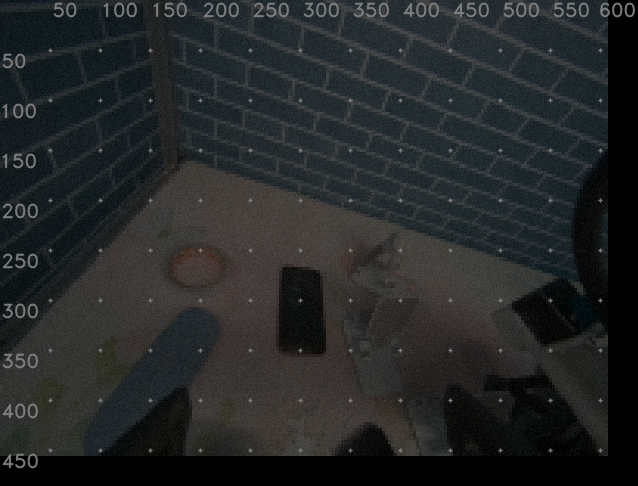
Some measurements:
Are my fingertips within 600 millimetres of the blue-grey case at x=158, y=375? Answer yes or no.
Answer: Yes.
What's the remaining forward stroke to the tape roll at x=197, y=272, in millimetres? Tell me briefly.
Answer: Approximately 296 millimetres.
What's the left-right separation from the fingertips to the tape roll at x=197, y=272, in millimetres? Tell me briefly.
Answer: About 186 millimetres left, I think.
